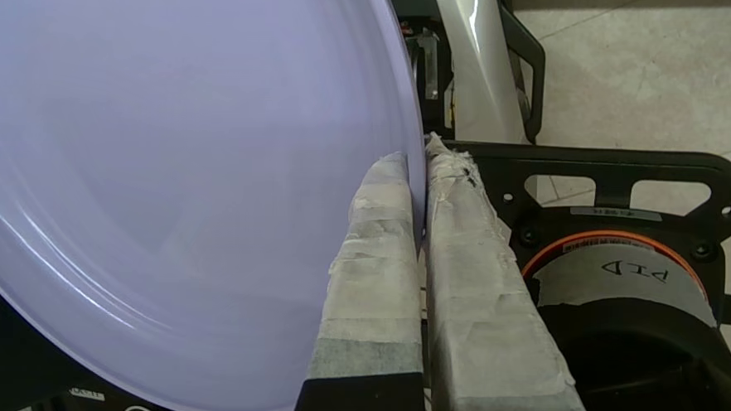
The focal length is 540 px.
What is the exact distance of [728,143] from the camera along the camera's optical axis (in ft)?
2.944

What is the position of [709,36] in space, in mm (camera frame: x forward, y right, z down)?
(834, 547, -269)

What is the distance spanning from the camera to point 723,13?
2.667ft

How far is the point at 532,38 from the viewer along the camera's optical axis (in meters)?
0.771

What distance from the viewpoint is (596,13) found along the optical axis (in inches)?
34.40

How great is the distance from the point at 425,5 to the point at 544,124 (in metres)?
0.366

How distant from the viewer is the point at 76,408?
41.2cm

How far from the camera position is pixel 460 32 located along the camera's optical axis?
75.6 cm

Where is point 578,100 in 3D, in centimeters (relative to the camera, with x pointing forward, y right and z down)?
(94.8, 37.9, -18.8)

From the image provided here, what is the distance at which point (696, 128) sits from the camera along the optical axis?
35.48 inches

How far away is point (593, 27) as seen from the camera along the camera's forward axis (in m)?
0.885

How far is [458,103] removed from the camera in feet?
2.644

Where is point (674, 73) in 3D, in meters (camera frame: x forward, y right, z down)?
(0.876, 0.514, -0.221)
